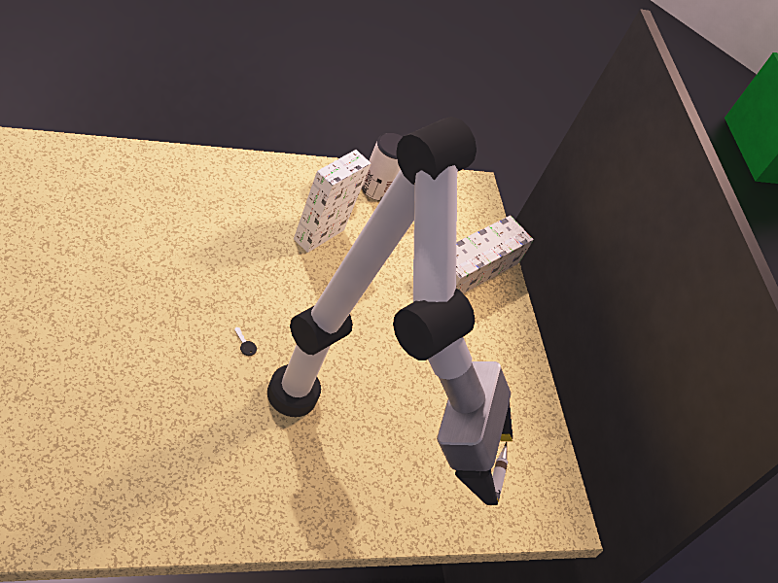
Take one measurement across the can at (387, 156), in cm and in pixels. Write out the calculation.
True size ≈ 13.0 cm
Edges: (371, 197), (397, 134)
Apparent size = √((397 - 371)² + (197 - 134)²) = 68 px
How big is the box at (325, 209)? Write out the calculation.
True size ≈ 19.2 cm
Edges: (310, 250), (349, 152)
Apparent size = √((349 - 310)² + (250 - 152)²) = 105 px
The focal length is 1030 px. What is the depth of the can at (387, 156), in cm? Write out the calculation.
Distance from the camera = focal length × true size / apparent size = 1030 × 13.0 / 68 = 196.9 cm
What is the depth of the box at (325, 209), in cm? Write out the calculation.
Distance from the camera = focal length × true size / apparent size = 1030 × 19.2 / 105 = 188.3 cm
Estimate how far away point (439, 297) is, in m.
1.116
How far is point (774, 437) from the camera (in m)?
1.440
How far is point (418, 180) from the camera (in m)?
1.146
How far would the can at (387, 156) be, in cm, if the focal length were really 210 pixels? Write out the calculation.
Distance from the camera = focal length × true size / apparent size = 210 × 13.0 / 68 = 40.1 cm
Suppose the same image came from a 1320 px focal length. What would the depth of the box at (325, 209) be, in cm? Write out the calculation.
Distance from the camera = focal length × true size / apparent size = 1320 × 19.2 / 105 = 241.4 cm
